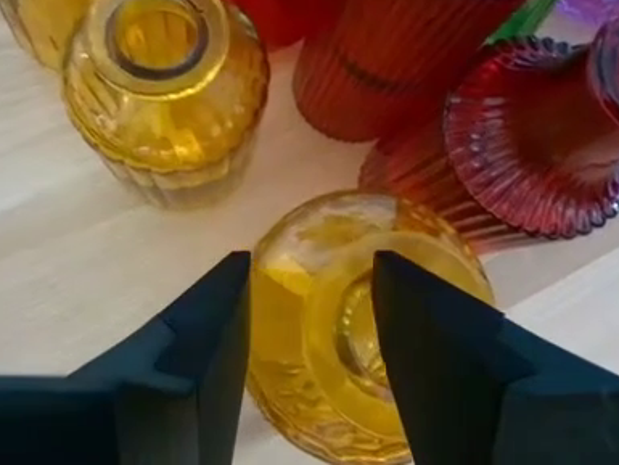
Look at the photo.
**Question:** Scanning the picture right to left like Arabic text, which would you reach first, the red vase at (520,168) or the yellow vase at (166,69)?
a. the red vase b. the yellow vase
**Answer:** a.

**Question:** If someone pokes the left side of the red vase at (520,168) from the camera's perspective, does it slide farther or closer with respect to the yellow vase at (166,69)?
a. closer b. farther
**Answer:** b.

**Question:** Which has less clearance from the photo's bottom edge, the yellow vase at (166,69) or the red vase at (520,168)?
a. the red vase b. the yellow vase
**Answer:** a.

